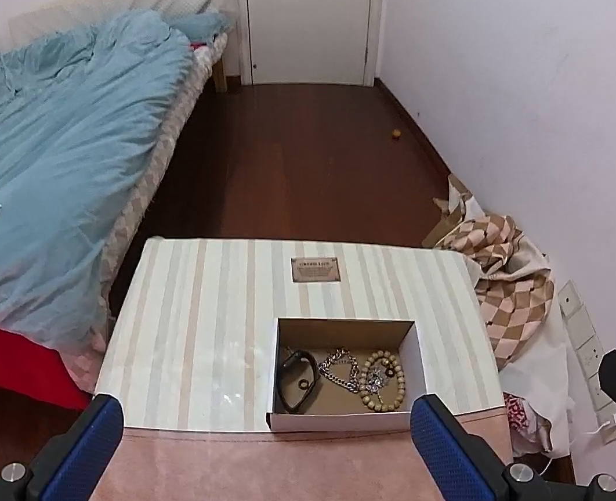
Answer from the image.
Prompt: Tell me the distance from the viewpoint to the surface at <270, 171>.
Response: 5.1 feet

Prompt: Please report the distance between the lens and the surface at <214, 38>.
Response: 5.3 feet

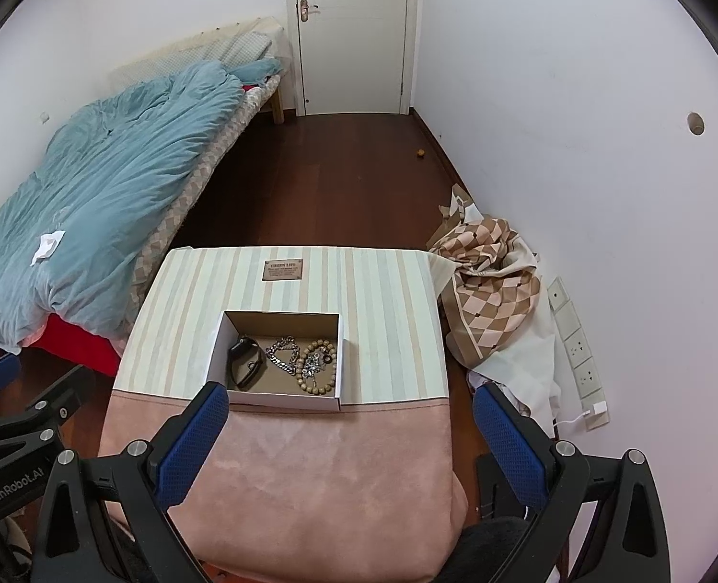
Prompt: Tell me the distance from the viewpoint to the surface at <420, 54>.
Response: 5.4 feet

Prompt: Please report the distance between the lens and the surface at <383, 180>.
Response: 5.0 feet

